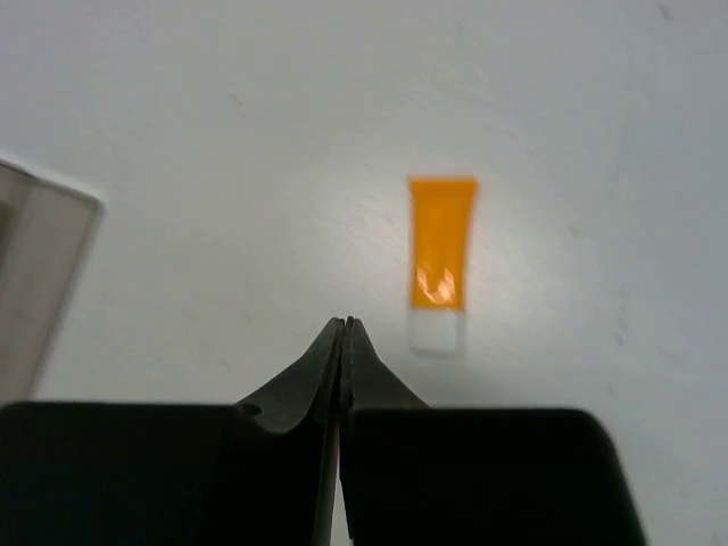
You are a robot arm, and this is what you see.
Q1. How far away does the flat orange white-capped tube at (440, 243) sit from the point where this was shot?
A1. 29.6cm.

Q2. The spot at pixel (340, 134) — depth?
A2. 32.0cm.

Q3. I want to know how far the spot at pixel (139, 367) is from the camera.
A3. 33.7cm.

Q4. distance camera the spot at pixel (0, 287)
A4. 36.6cm.

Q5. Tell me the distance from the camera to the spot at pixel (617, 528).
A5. 2.9cm.

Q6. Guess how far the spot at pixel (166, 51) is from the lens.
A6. 35.3cm.

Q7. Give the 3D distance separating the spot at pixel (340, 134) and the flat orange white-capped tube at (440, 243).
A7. 10.8cm.

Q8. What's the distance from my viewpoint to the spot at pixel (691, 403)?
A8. 26.5cm.

